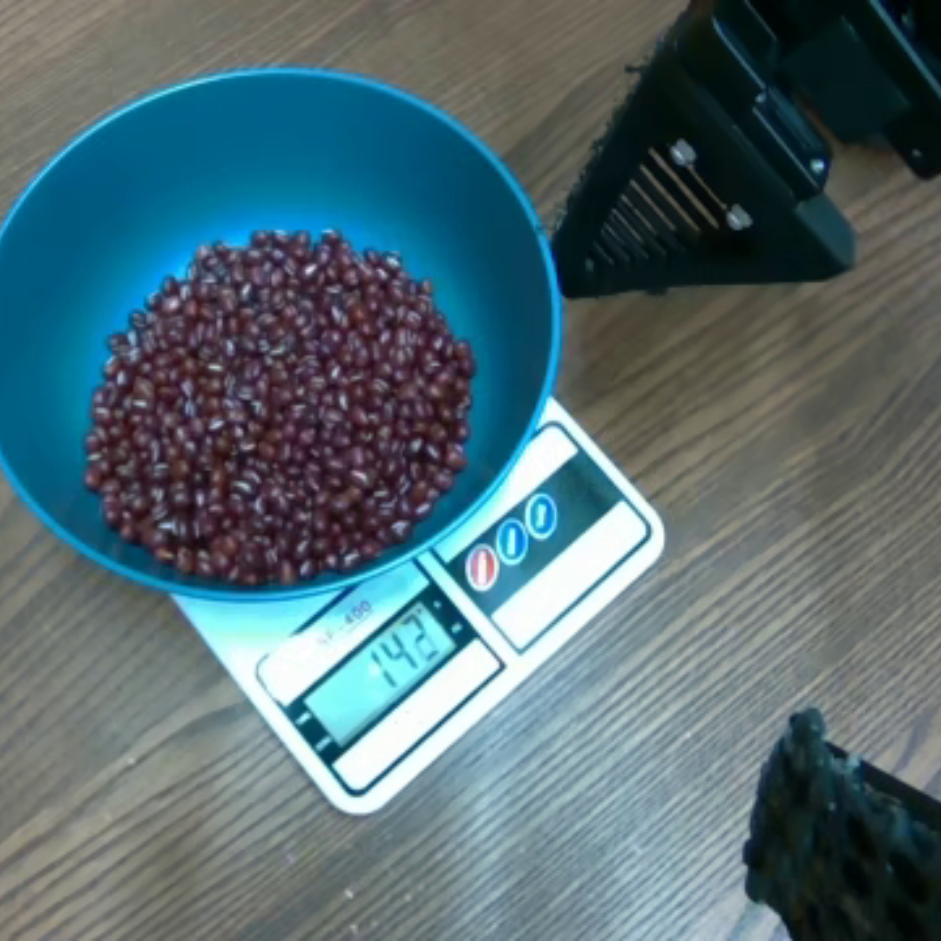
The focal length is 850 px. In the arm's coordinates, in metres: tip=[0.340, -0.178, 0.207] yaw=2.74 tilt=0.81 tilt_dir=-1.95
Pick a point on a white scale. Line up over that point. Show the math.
White scale: at (372, 665)
Where the gripper would land: (379, 782)
Gap right in the picture ≈ -0.003 m
Gap up in the picture ≈ 0.038 m
Picture right, in the arm's axes = (cos(yaw), sin(yaw)) = (cos(2.74), sin(2.74)) = (-0.920, 0.391)
Picture up, in the arm's axes = (-sin(yaw), cos(yaw)) = (-0.391, -0.920)
Move = gap right * picture right + gap up * picture up = -0.003 * (-0.920, 0.391) + 0.038 * (-0.391, -0.920) = (-0.012, -0.036) m
Target = tip + move = (0.340, -0.178) + (-0.012, -0.036) = (0.328, -0.214) m
Distance to move = sqrt((-0.012)^2 + (-0.036)^2) = 0.038 m
Lined up already (within 0.02 m)? 0.038 >= 0.02, so no
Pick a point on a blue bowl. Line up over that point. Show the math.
Blue bowl: at (267, 147)
Where the gripper would land: (379, 782)
Gap right in the picture ≈ -0.038 m
Gap up in the picture ≈ 0.204 m
Picture right, in the arm's axes = (cos(yaw), sin(yaw)) = (cos(2.74), sin(2.74)) = (-0.920, 0.391)
Picture up, in the arm's axes = (-sin(yaw), cos(yaw)) = (-0.391, -0.920)
Move = gap right * picture right + gap up * picture up = -0.038 * (-0.920, 0.391) + 0.204 * (-0.391, -0.920) = (-0.045, -0.203) m
Target = tip + move = (0.340, -0.178) + (-0.045, -0.203) = (0.295, -0.381) m
Distance to move = sqrt((-0.045)^2 + (-0.203)^2) = 0.208 m
Lined up already (within 0.02 m)? 0.208 >= 0.02, so no
